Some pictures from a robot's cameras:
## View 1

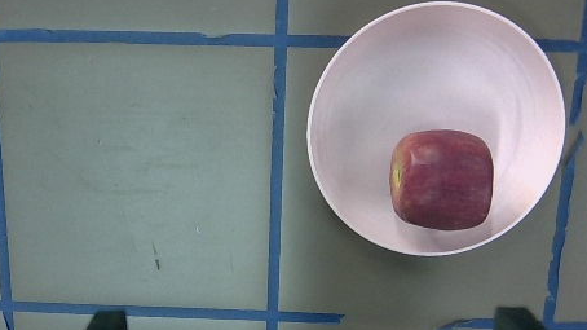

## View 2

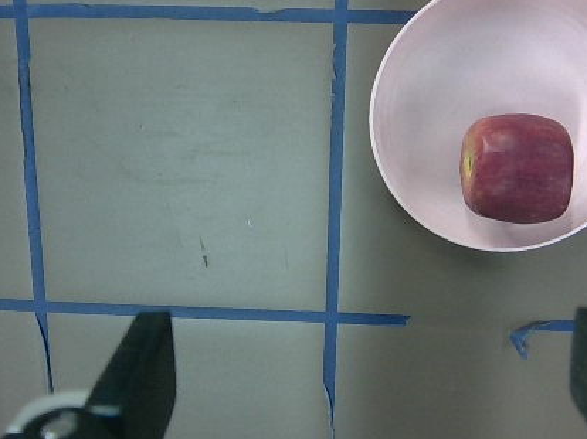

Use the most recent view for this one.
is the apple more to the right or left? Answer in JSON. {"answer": "right"}
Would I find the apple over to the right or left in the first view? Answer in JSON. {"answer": "right"}
